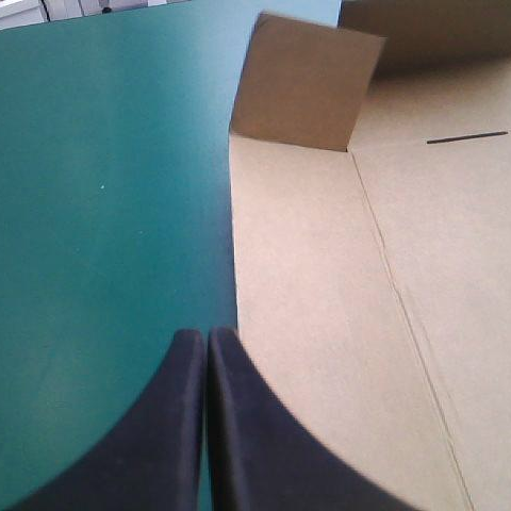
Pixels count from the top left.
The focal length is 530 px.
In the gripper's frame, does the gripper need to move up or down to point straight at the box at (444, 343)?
down
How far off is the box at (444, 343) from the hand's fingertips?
roughly 0.214 meters
